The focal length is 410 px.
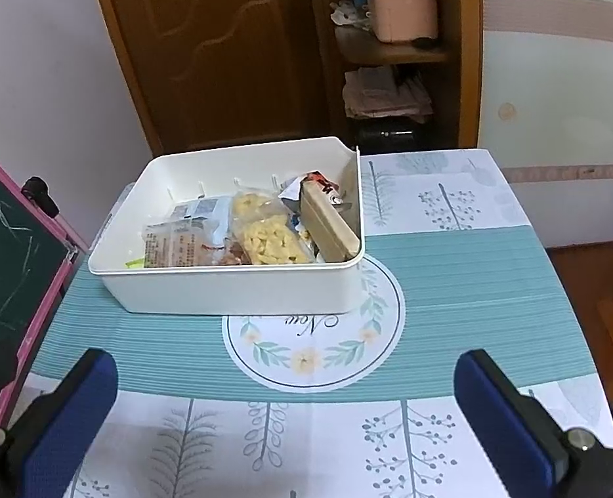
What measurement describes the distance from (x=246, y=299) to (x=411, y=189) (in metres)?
0.30

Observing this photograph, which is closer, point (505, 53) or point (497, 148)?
point (505, 53)

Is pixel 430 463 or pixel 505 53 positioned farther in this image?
pixel 505 53

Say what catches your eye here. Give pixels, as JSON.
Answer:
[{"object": "small red-and-white wrapper", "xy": [317, 183]}]

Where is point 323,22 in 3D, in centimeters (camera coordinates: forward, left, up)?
(134.1, -7.2, 85.0)

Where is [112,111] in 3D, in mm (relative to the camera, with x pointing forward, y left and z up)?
(1426, 785, 558)

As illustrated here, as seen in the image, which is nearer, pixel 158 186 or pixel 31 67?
pixel 158 186

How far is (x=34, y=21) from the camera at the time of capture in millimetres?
912

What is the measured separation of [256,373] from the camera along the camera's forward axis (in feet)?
1.27

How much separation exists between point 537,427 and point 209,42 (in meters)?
1.67

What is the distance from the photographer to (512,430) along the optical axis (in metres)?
0.08

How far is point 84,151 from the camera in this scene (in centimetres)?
125.8

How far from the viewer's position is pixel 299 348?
15.93 inches

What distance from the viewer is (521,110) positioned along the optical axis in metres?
0.93

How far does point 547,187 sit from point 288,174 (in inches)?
37.33

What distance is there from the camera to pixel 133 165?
5.282 ft

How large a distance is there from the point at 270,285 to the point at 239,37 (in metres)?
1.36

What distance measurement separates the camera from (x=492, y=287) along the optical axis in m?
0.42
